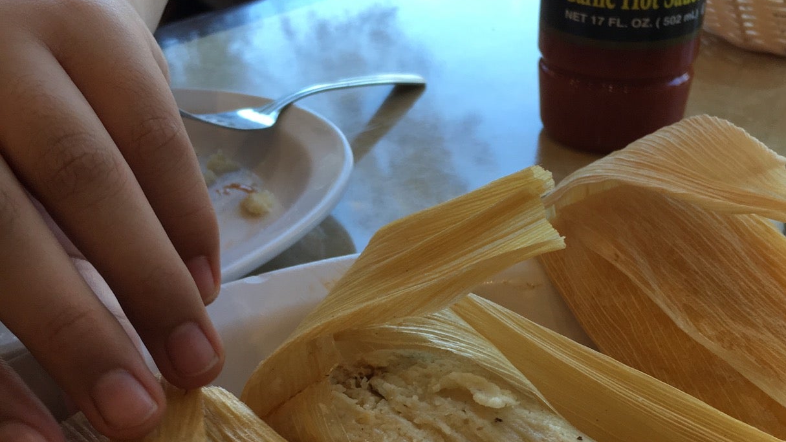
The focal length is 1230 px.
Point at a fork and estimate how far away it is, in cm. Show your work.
Position in the image: (279, 107)
Edges: (184, 117), (422, 77)
Apparent size = √((422 − 184)² + (117 − 77)²) = 241 px
Physical size ≈ 12.3 cm
Distance from the camera = focal length × physical size ÷ apparent size = 1230 × 12.3 ÷ 241 = 62.8 cm
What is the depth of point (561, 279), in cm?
49.3
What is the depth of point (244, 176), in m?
0.606
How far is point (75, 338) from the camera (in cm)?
36.6
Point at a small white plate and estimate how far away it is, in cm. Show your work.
Position in the image: (270, 169)
Edges: (245, 94), (287, 246)
Apparent size = √((287 − 245)² + (246 − 94)²) = 158 px
Physical size ≈ 7.5 cm
Distance from the camera = focal length × physical size ÷ apparent size = 1230 × 7.5 ÷ 158 = 58.4 cm
